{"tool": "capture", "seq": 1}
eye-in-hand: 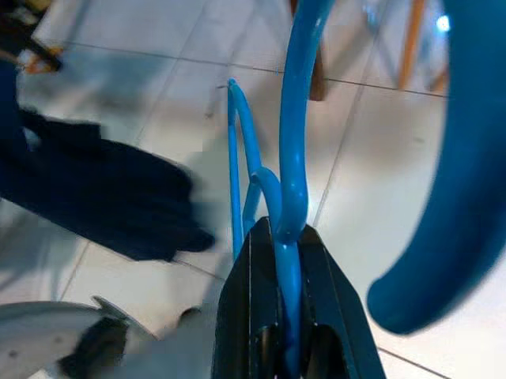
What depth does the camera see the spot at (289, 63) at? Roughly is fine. 76 mm
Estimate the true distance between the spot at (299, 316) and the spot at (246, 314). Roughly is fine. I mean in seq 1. 13 mm
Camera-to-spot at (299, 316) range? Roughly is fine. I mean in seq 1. 71 mm
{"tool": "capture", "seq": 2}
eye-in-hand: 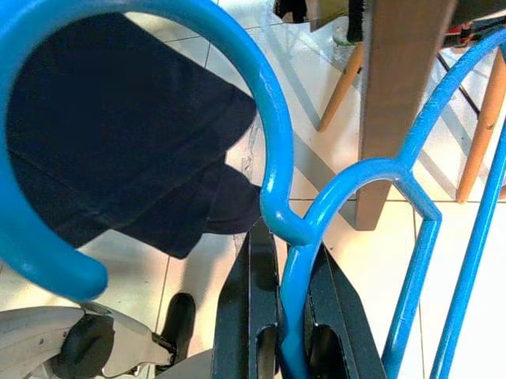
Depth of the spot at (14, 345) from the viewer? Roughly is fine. 288 mm
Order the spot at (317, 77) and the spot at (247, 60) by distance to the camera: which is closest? the spot at (247, 60)
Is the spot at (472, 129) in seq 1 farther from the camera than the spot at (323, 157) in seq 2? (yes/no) no
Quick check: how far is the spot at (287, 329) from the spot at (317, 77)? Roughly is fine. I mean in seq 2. 867 mm
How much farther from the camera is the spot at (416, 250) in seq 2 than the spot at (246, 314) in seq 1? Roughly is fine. 57 mm
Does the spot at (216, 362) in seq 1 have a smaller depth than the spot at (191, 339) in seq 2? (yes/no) yes
